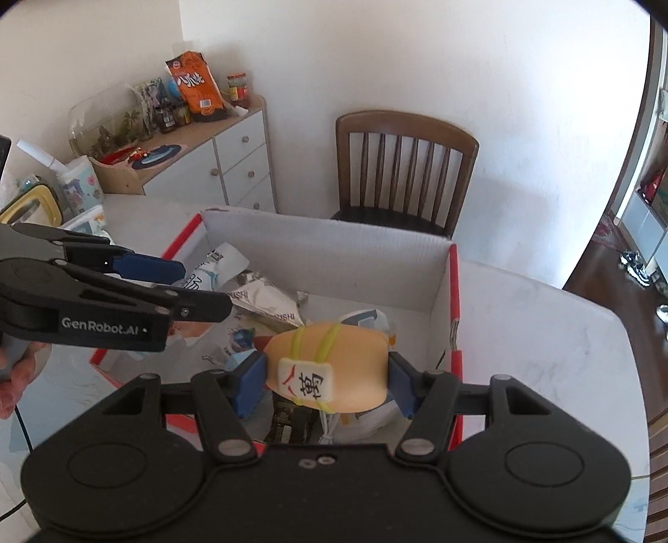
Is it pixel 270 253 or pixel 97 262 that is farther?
pixel 270 253

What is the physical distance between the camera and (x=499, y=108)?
2.374 ft

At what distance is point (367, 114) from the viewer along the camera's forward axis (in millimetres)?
855

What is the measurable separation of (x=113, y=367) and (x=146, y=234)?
1.146 feet

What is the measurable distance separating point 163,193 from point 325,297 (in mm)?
550

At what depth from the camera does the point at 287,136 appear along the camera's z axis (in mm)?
1051

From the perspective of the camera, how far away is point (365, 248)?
31.1cm

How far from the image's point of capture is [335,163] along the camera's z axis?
107.0 centimetres

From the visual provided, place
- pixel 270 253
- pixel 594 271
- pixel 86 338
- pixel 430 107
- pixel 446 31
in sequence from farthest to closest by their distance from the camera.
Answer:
pixel 594 271 > pixel 430 107 > pixel 446 31 > pixel 270 253 > pixel 86 338

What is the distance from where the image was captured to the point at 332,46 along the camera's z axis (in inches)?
29.99

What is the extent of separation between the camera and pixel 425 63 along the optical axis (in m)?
0.715

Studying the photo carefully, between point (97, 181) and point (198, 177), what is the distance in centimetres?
29.0

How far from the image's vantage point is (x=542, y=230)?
93.7 centimetres

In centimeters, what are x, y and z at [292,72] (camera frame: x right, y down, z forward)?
(-11.9, -71.2, 86.3)

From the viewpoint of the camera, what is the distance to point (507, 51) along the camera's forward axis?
1.915 feet

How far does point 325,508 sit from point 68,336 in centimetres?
10.9

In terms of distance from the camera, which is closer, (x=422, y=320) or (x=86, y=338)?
(x=86, y=338)

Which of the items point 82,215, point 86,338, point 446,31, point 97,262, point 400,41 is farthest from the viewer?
point 400,41

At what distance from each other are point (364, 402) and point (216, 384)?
0.070 meters

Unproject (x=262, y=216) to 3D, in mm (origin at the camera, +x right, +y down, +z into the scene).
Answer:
(-67, -72, 314)

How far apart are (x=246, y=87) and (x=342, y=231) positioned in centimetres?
96.6

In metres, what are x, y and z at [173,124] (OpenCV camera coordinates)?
(-0.512, -0.533, 0.839)

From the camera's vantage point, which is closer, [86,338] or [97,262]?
[86,338]
